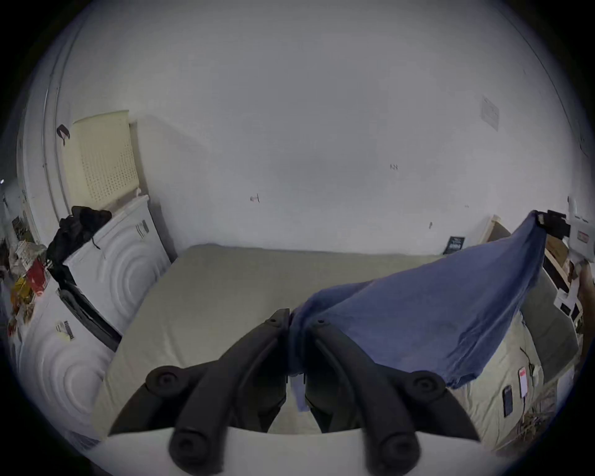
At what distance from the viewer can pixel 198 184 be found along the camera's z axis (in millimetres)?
778

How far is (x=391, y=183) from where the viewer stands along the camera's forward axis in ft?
2.39

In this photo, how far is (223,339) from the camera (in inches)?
19.05

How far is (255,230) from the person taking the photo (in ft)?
2.98

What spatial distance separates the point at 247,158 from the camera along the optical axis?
707 mm

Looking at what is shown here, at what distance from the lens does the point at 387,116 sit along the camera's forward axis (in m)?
0.56

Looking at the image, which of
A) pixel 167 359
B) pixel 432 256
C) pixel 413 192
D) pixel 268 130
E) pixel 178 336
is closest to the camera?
pixel 167 359

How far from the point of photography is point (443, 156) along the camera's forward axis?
613mm

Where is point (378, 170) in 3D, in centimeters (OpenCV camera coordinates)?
(36.2, -31.0, 70.2)

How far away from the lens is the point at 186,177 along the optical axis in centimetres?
75.6

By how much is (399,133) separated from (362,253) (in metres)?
0.65

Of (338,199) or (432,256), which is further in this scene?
(432,256)

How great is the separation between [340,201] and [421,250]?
2.097ft

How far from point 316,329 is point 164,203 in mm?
1132

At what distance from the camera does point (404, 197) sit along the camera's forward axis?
2.493 ft

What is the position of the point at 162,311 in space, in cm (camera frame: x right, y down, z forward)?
(-54.2, 29.1, 52.7)

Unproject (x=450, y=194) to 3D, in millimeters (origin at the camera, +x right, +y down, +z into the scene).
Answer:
(845, -247, 715)

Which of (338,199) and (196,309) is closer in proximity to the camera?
(196,309)

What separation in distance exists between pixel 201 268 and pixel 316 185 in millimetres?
667

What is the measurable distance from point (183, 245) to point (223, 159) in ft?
2.15

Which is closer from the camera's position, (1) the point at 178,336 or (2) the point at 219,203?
(1) the point at 178,336

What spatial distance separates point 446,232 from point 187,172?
1528mm

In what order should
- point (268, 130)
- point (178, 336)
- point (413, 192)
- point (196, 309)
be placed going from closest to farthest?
1. point (178, 336)
2. point (196, 309)
3. point (268, 130)
4. point (413, 192)
